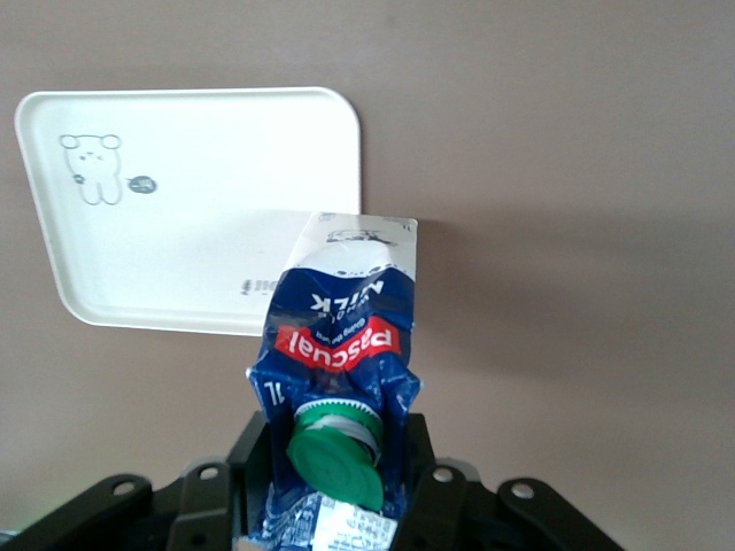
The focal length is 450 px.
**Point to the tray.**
<208, 230>

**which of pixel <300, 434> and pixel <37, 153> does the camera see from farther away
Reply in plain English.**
Pixel <37, 153> sits farther back.

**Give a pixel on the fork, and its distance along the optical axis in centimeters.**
This image doesn't seem to have a fork in it.

